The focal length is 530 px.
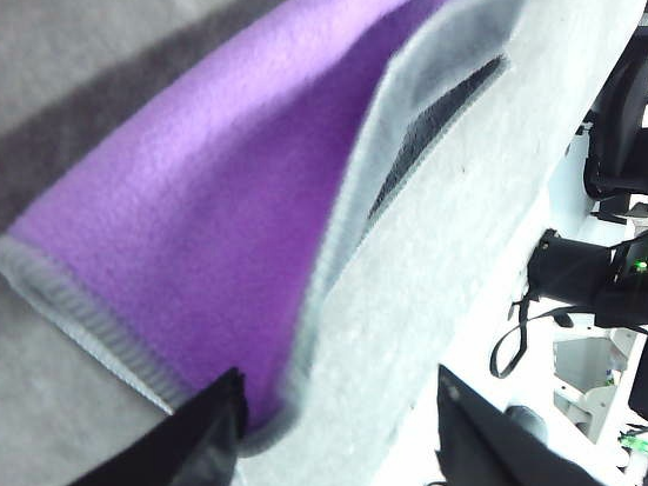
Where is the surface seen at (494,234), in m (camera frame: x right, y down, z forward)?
(0.131, -0.006, 0.408)

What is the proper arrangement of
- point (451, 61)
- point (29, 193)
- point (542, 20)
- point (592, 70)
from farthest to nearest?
point (592, 70) > point (542, 20) > point (451, 61) > point (29, 193)

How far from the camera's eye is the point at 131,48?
0.143 meters

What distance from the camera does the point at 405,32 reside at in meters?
0.206

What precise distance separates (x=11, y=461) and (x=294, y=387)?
79 millimetres

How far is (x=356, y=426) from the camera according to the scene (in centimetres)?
30.1

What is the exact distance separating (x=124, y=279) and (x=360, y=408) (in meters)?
0.206

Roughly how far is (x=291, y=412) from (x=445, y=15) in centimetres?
16.7

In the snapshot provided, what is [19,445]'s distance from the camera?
14.5 centimetres

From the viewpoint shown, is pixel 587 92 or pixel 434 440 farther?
pixel 587 92

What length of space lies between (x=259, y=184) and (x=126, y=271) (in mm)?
49

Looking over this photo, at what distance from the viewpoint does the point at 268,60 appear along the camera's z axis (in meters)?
0.156

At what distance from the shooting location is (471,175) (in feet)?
1.130

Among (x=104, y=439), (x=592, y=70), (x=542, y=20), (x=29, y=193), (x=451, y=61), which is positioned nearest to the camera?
(x=29, y=193)

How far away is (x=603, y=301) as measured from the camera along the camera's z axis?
475mm

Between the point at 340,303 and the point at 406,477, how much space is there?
19.0cm

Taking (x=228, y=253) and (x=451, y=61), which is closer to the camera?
(x=228, y=253)

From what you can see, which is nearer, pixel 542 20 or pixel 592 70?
pixel 542 20

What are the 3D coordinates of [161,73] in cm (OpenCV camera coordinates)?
(-4.5, -4.7, 15.1)

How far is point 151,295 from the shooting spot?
127 mm

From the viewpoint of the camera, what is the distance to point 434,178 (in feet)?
0.998

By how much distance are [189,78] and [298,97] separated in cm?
3.7

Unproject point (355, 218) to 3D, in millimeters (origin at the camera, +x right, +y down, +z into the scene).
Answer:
(11, -9, 189)
